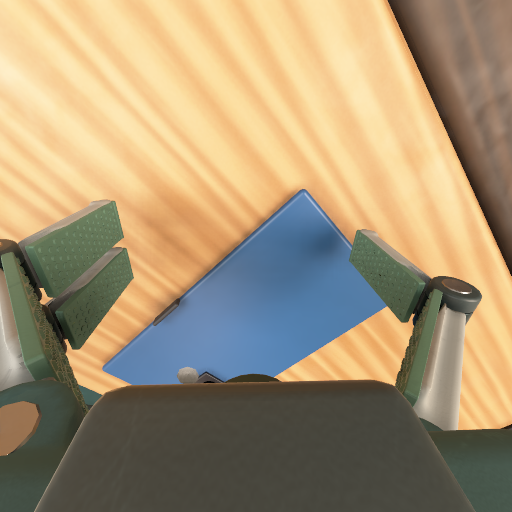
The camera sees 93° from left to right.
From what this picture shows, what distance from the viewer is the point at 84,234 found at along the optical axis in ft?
0.415

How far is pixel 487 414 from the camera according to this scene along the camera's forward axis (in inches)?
14.15

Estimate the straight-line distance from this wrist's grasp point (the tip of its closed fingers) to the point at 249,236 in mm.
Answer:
21

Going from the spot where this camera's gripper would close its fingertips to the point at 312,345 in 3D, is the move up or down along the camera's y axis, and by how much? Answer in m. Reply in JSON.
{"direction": "down", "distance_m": 0.104}

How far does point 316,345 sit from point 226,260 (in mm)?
139

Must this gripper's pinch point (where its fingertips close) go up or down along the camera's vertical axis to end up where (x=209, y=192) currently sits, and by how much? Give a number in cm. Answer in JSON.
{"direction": "up", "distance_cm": 3.9}

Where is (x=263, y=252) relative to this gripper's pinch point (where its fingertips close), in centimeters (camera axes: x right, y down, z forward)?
(1.6, 0.6, 2.4)

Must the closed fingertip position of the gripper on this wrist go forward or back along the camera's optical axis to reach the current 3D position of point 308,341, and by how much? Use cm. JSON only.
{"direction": "forward", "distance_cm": 7.7}

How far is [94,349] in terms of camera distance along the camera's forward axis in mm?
253

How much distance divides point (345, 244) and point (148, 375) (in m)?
0.248

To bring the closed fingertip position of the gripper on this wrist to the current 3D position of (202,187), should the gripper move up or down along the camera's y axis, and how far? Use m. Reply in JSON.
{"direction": "up", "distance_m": 0.042}

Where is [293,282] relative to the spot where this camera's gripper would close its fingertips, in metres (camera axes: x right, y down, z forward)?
(0.043, 0.033, 0.040)

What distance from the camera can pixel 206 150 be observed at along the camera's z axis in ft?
0.549

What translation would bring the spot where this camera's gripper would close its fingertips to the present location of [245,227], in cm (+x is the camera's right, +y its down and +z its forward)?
(0.1, -1.4, 2.1)

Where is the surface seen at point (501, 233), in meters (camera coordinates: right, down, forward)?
(0.221, -0.020, 0.216)

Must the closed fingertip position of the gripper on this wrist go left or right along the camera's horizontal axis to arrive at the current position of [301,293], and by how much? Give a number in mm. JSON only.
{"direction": "right", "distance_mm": 52}

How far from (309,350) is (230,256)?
0.142 m

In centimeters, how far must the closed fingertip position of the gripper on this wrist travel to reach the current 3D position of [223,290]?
6.0

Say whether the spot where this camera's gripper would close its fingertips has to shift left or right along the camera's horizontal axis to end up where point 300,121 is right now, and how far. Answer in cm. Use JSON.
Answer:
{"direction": "right", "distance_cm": 4.0}

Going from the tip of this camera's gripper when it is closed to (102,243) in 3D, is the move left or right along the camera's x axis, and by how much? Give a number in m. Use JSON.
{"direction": "left", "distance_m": 0.081}
